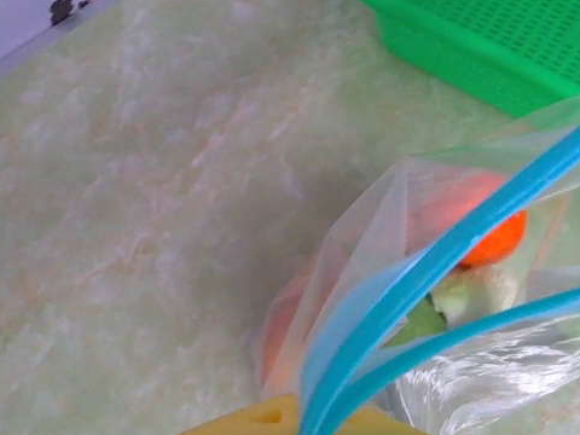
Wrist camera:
**distance camera the light-blue zipper at 454,247
In mm, please. A rough figure will do.**
67 mm

**Roughly how far is the spot at pixel 15,303 from the light-blue zipper at 454,247 in the actual scene in mm? A rough figure will do.**
401 mm

**What's the camera's distance to the spot at pixel 58,179 in mm? A rough figure will do.**
409 mm

**Find the distance between the spot at pixel 233,201 and the camera. In mm, please. A rough figure will do.**
388 mm

**The spot at pixel 112,23 and the spot at pixel 213,400: distance in mm? A rough figure will do.**
352 mm

**What is the depth value of the spot at pixel 15,303 in mm? A rough figure will do.**
379 mm

